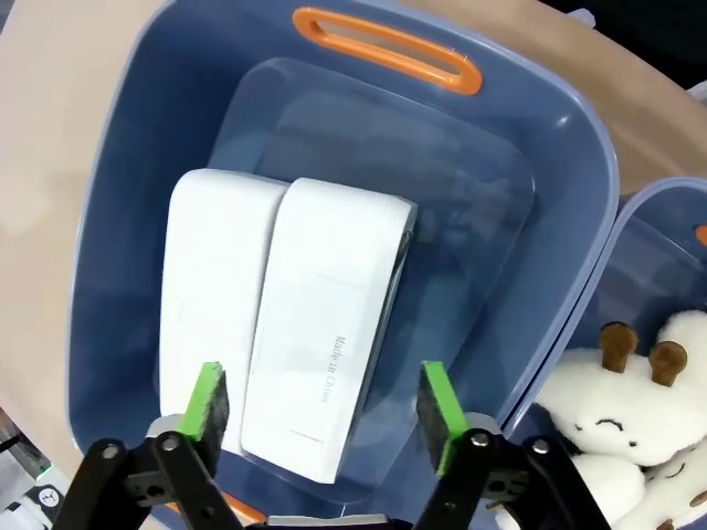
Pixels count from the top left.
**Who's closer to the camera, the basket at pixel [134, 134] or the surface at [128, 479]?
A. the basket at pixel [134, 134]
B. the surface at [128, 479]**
B

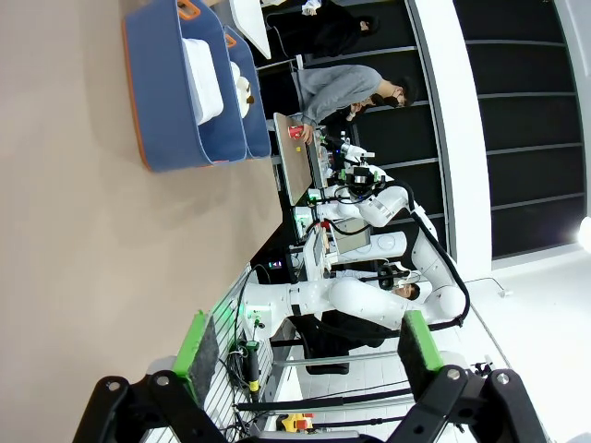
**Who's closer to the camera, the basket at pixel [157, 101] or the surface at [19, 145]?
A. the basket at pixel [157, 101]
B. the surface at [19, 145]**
B

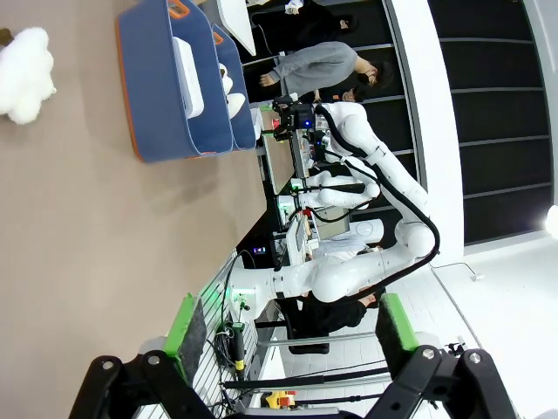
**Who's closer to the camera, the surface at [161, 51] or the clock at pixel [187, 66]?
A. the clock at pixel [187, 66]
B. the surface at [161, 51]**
B

